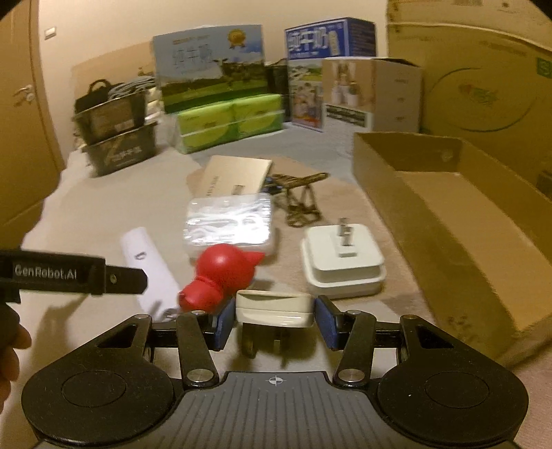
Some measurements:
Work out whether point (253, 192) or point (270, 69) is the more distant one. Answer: Point (270, 69).
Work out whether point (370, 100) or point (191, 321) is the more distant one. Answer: Point (370, 100).
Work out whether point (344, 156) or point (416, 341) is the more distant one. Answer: Point (344, 156).
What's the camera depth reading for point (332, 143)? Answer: About 454 mm.
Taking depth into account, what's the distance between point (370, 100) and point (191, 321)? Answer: About 379 mm.
